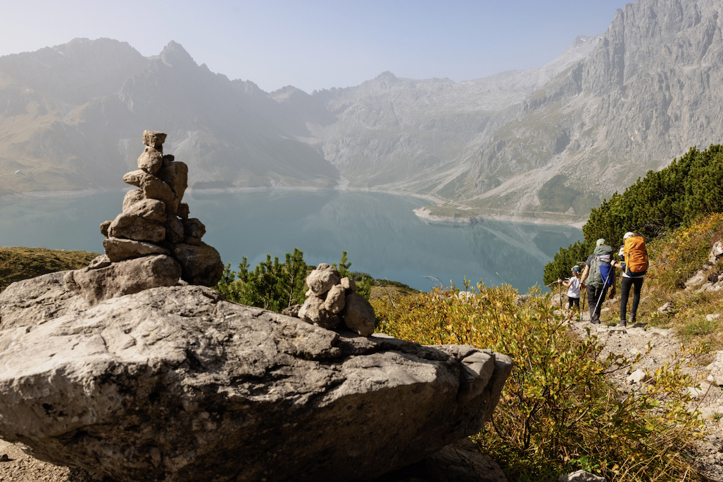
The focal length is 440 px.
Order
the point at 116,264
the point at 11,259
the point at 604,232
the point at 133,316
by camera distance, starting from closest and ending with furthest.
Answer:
the point at 133,316
the point at 116,264
the point at 604,232
the point at 11,259

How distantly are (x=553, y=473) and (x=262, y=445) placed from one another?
4.15 meters

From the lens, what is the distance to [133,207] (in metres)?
5.60

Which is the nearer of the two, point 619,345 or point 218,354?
point 218,354

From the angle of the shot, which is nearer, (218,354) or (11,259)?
(218,354)

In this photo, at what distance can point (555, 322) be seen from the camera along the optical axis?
20.6 ft

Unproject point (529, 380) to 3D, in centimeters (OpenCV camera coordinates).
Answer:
(235, 194, 589)

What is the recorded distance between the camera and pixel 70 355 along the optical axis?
3645mm

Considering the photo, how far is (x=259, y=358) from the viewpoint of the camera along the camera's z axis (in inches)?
158

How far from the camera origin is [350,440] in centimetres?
409

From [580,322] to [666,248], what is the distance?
23.6 ft

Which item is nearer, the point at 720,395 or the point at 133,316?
the point at 133,316

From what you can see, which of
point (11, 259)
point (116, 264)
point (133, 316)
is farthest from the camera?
point (11, 259)

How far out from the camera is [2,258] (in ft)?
100

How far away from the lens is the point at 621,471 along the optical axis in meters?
5.58

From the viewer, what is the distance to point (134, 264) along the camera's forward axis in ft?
17.7

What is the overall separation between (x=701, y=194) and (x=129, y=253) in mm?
23125

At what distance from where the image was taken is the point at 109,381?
3.47m

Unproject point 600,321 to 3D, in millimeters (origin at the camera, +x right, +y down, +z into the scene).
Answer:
(8597, 2895, 15139)

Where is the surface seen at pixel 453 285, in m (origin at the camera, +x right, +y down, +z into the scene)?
(2.18, 1.06, 10.19)

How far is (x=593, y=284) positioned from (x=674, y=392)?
30.7 feet

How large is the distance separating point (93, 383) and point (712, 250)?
18768mm

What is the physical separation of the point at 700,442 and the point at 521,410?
337 centimetres
